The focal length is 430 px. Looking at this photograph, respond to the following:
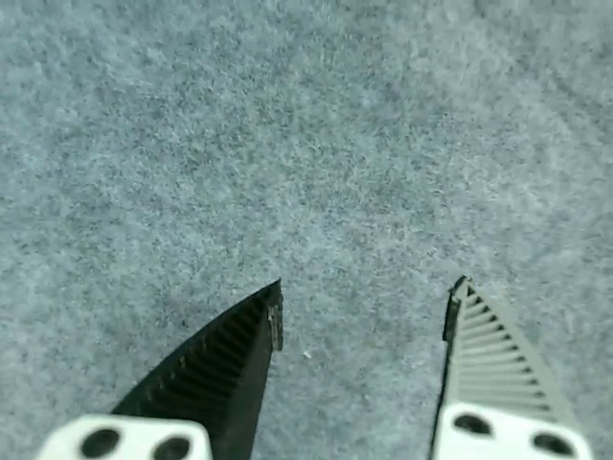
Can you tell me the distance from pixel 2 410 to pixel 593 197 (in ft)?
0.722

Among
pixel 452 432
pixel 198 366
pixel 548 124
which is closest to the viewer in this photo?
pixel 452 432

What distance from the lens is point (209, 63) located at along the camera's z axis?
0.441 ft

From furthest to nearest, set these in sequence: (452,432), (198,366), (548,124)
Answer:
1. (548,124)
2. (198,366)
3. (452,432)

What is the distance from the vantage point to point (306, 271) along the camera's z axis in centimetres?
14.7

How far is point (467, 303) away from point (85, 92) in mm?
130

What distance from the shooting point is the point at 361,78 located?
0.133 meters

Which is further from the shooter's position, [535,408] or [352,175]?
[352,175]

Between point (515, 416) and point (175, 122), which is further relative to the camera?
point (175, 122)

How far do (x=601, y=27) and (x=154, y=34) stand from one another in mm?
134

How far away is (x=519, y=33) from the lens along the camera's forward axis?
12.9cm

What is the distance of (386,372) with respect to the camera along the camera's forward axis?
0.501ft

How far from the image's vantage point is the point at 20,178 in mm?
144

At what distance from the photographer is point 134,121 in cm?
13.9

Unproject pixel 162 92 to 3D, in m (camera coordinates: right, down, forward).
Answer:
(-0.045, -0.043, 0.136)

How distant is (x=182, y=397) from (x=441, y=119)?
0.107m

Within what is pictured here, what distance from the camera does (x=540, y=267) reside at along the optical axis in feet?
0.471

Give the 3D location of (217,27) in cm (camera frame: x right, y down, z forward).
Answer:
(-2.7, -6.2, 13.2)

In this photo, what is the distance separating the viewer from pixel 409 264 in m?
0.145

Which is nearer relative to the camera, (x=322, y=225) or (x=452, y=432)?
(x=452, y=432)

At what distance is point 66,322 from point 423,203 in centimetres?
13.0

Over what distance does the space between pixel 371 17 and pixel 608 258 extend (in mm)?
109

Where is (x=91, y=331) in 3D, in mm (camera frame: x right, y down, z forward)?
(-76, 36, 153)
